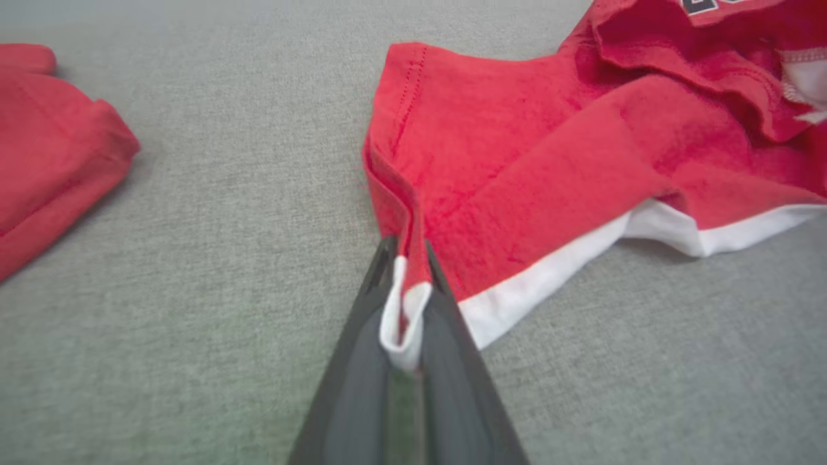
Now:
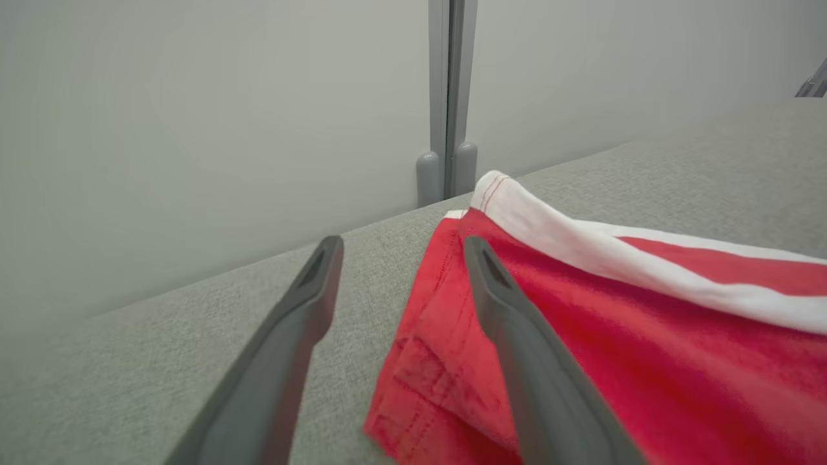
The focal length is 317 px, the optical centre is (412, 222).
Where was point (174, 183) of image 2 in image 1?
out of view
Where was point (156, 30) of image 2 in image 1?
out of view
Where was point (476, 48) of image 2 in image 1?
out of view
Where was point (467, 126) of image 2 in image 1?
out of view
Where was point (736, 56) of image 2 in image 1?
out of view
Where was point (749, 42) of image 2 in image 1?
out of view
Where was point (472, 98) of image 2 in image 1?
out of view
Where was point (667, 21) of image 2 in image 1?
out of view
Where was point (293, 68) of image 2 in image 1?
out of view
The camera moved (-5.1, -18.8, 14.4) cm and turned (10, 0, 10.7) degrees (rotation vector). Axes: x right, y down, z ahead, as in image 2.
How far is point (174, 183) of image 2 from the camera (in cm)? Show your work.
In image 1: out of view, so can't triangulate
Estimated depth ≈ 37.7 cm
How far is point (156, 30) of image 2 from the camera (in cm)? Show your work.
In image 1: out of view, so can't triangulate
Estimated depth ≈ 28.7 cm
